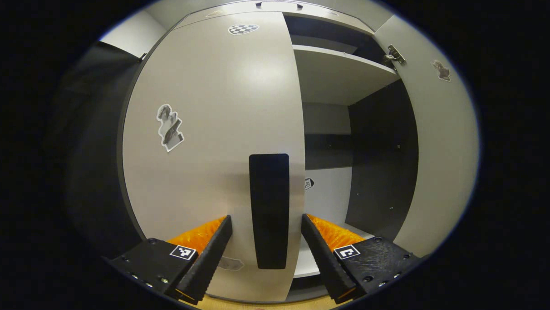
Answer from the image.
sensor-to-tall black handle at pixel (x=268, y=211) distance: 10.1cm
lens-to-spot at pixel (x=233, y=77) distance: 12.8cm
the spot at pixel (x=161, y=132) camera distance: 12.4cm
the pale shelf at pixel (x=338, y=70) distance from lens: 21.0cm
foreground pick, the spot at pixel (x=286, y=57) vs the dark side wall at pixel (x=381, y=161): the spot at pixel (x=286, y=57)
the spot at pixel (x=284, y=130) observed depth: 13.3cm
